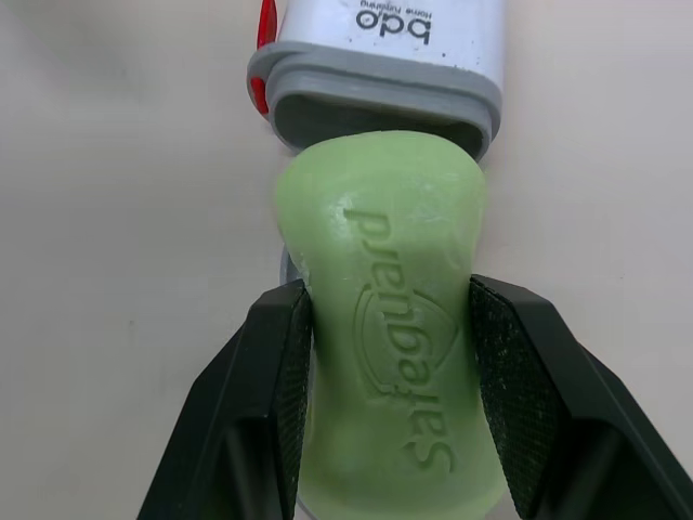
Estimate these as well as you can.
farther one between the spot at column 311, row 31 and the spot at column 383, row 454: the spot at column 311, row 31
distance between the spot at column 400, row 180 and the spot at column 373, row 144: 0.015 meters
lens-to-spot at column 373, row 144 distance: 0.099 meters
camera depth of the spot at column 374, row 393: 0.085 meters
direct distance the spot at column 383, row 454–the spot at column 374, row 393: 0.013 meters
